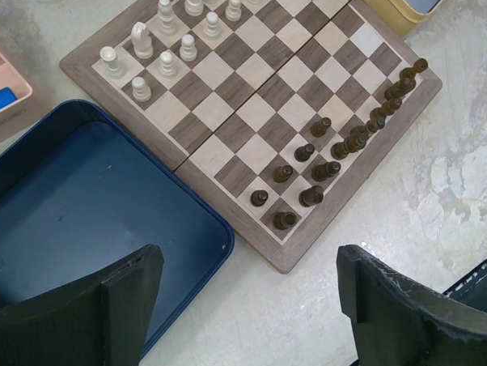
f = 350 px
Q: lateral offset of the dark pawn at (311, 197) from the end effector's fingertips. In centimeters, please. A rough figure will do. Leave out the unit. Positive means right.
4
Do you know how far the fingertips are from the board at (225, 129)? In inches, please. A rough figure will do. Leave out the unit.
8
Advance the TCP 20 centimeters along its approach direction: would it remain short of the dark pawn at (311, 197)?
no
